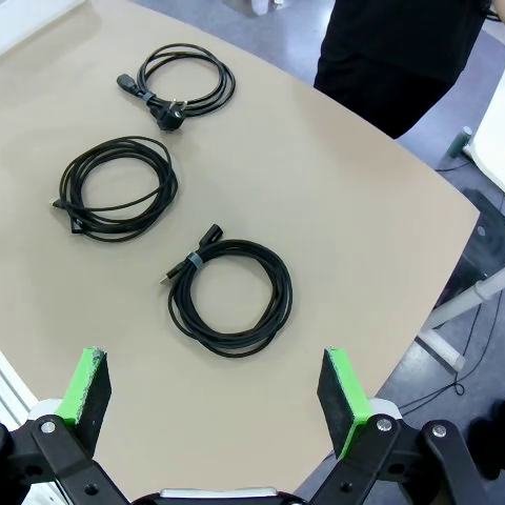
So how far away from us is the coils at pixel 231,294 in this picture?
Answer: Maybe 44 centimetres.
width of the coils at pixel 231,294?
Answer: Close to 13 centimetres.
